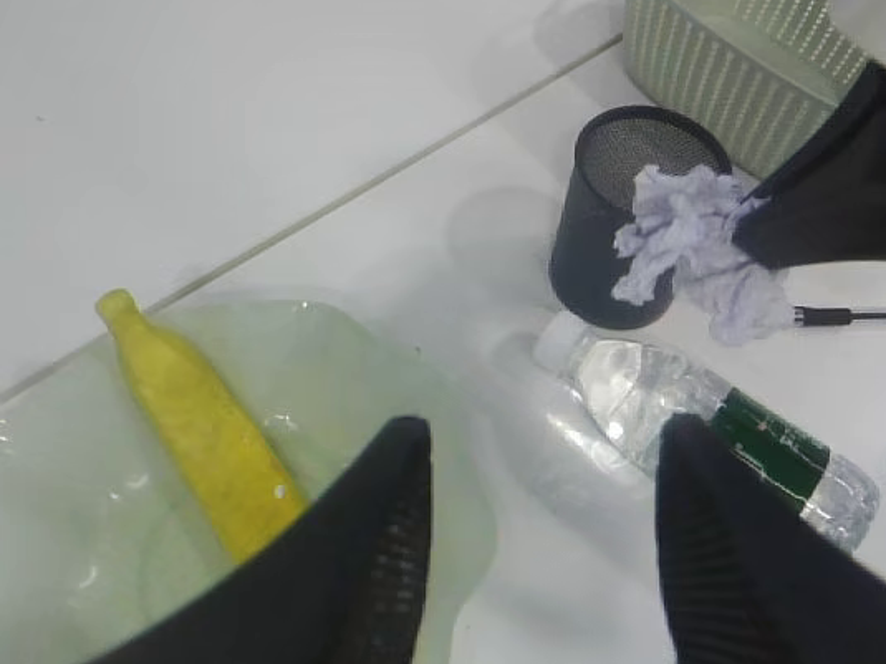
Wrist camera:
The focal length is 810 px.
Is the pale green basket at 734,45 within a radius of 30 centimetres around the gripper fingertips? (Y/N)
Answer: N
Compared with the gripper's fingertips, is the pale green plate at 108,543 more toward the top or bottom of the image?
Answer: bottom
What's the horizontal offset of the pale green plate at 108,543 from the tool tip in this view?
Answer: left by 19.2 centimetres
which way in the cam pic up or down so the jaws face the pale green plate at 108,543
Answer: down
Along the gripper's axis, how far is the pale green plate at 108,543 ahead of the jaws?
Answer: 19.4 centimetres
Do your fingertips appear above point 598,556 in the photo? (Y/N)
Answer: Y
